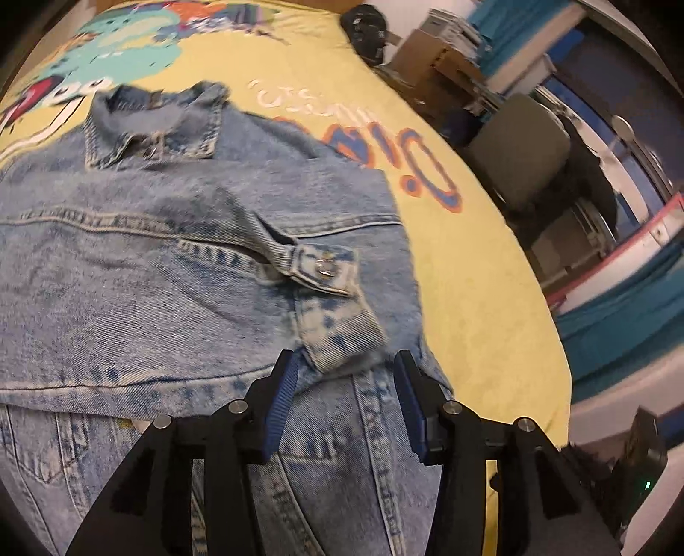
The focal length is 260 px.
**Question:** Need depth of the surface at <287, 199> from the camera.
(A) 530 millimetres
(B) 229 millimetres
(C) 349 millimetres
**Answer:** B

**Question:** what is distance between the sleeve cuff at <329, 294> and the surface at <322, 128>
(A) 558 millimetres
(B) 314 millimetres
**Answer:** B

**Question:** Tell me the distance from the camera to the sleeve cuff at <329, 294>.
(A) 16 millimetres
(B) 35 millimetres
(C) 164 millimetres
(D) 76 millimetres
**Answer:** C

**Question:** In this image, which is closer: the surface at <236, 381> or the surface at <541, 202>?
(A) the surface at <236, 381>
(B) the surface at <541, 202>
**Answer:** A

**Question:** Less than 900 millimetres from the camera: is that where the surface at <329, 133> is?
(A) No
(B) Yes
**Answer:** B

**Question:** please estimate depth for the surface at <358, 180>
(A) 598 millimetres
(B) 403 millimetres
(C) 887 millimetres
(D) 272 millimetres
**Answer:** D

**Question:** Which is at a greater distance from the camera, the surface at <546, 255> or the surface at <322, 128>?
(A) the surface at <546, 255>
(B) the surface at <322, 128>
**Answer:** A

